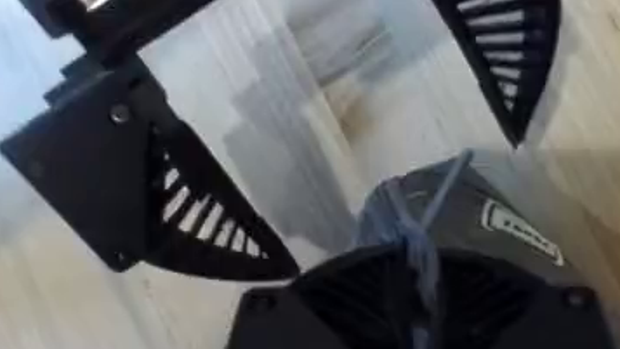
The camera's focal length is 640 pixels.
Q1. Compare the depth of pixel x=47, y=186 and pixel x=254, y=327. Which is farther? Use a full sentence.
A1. Of pixel x=47, y=186 and pixel x=254, y=327, the more distant from the viewpoint is pixel x=47, y=186.

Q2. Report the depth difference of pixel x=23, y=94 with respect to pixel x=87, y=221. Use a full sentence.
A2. The extra depth of pixel x=23, y=94 over pixel x=87, y=221 is 174 mm.

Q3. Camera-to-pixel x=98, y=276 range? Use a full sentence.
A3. Relative to the camera, pixel x=98, y=276 sits at a depth of 381 mm.

